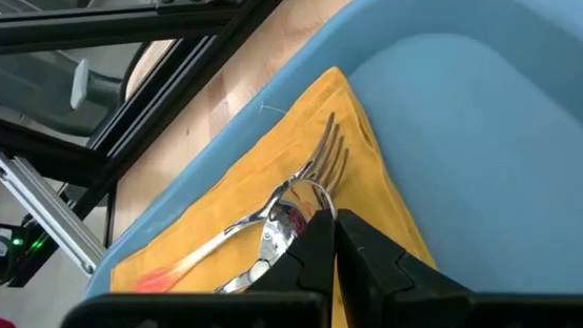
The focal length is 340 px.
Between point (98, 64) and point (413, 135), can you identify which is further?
point (98, 64)

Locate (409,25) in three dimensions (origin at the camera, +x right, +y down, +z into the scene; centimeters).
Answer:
(5.3, -6.2, 15.2)

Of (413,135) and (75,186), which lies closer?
(413,135)

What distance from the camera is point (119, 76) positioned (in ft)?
5.79

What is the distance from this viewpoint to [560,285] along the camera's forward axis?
0.09 metres

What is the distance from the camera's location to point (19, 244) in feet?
1.51

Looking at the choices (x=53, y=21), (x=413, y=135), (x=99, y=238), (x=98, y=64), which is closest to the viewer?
(x=413, y=135)

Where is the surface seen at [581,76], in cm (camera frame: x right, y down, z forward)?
(8.3, -2.5, 9.5)

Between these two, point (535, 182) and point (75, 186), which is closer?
point (535, 182)

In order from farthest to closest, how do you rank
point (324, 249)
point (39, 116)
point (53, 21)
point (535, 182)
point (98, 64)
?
point (39, 116) > point (98, 64) > point (53, 21) > point (535, 182) > point (324, 249)

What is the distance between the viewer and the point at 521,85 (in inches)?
4.57

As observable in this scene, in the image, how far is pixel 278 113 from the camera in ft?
0.61

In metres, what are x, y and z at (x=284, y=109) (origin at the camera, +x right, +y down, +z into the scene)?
(-0.004, -0.029, 0.184)

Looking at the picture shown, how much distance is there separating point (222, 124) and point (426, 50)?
15.6 cm

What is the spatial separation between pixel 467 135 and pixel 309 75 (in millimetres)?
84

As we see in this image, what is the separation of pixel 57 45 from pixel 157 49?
16.5cm

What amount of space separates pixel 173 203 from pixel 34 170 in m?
0.18

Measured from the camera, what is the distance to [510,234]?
0.341ft

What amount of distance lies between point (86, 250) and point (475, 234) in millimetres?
320

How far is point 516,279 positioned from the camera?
0.10 meters

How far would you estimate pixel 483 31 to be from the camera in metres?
0.13

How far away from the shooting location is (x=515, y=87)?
117 millimetres

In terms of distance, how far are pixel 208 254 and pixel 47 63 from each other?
184.9 cm
